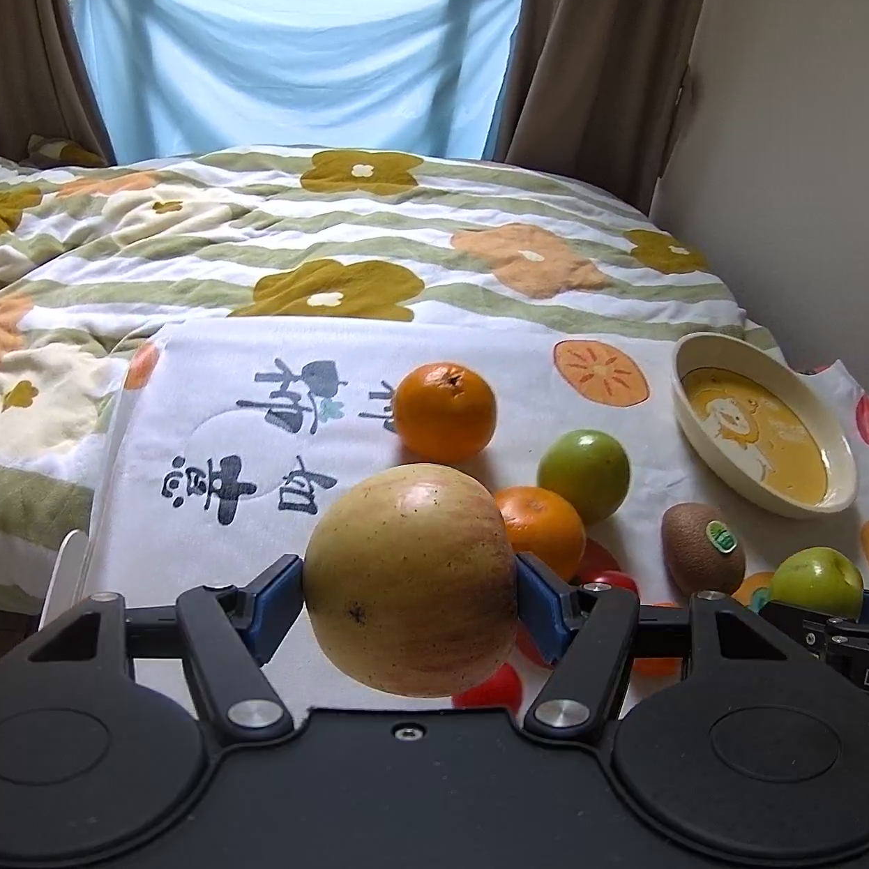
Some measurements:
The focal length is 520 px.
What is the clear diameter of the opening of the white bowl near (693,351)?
19.0 cm
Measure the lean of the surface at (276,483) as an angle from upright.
90°
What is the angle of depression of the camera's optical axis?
46°
